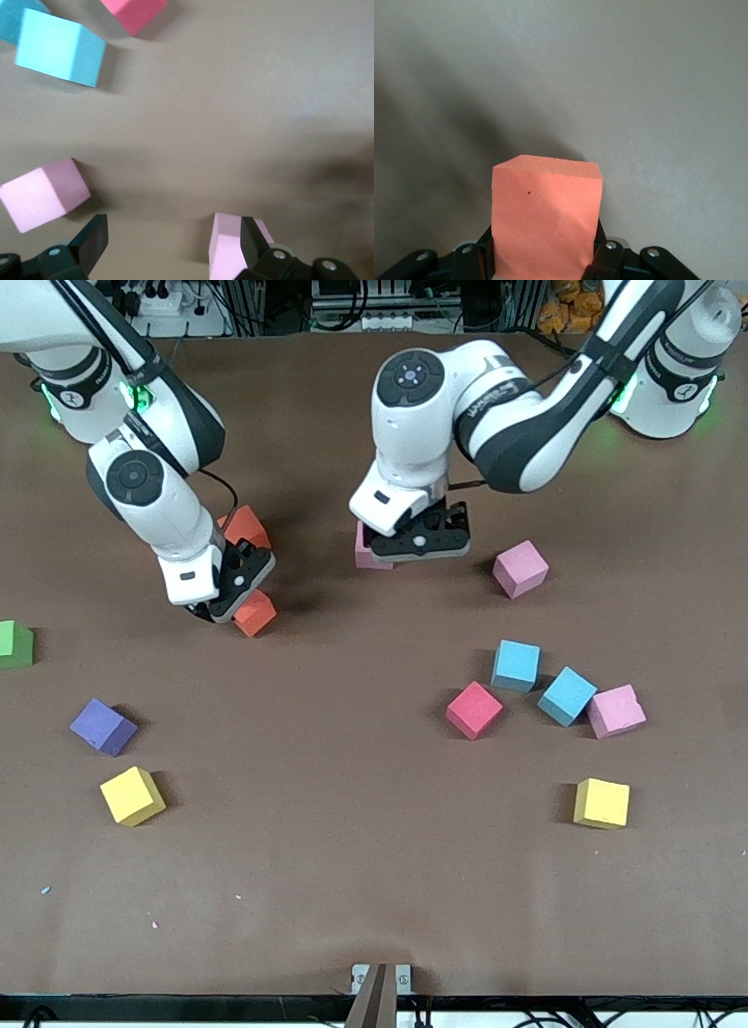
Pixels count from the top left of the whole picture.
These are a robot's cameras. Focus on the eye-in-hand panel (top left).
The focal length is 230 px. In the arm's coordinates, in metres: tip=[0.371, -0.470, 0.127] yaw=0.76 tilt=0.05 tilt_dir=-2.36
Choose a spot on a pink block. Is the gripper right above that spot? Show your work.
Pink block: at (228, 251)
Spot straight below the gripper: (186, 180)
Offset right in the image: about 0.048 m
Offset up in the image: about -0.064 m
Image right, in the arm's axes = (cos(yaw), sin(yaw)) = (cos(0.76), sin(0.76)) = (0.725, 0.689)
Image up, in the arm's axes = (-sin(yaw), cos(yaw)) = (-0.689, 0.725)
Move = offset right * image right + offset up * image up = 0.048 * (0.725, 0.689) + (-0.064) * (-0.689, 0.725) = (0.079, -0.013) m
Goal = tip + move = (0.371, -0.470) + (0.079, -0.013) = (0.450, -0.483) m
Distance to move = sqrt(0.079^2 + (-0.013)^2) = 0.080 m
Lined up (within 0.02 m)? 0.080 >= 0.02, so no
